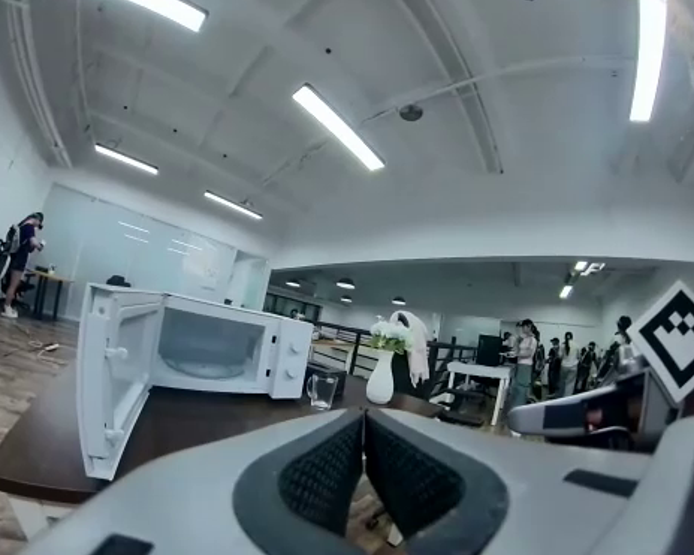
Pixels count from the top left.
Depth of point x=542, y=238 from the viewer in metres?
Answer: approximately 2.15 metres
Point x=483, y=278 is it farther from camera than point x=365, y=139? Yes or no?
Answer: yes
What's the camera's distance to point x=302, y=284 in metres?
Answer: approximately 5.88 metres
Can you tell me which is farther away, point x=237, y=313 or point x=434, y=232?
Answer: point x=434, y=232
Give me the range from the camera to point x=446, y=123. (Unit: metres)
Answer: approximately 2.49 metres
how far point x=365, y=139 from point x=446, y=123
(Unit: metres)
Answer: approximately 1.25 metres
